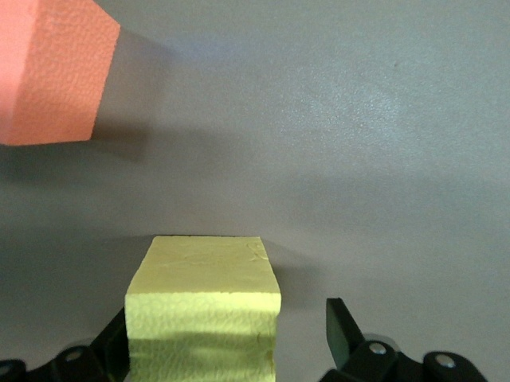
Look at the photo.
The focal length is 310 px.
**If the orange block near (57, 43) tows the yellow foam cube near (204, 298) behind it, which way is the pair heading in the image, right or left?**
left

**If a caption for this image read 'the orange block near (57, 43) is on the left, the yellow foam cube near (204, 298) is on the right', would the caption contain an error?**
no

